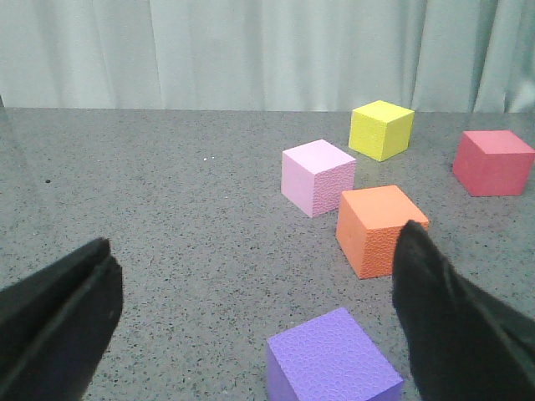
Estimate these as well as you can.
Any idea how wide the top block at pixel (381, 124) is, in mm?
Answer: 83 mm.
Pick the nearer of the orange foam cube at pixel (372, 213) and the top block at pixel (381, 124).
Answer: The orange foam cube.
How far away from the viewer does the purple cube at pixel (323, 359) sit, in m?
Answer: 0.249 m.
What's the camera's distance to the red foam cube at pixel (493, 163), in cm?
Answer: 47.6 cm.
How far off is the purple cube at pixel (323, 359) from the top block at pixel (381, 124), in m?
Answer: 0.371 m.
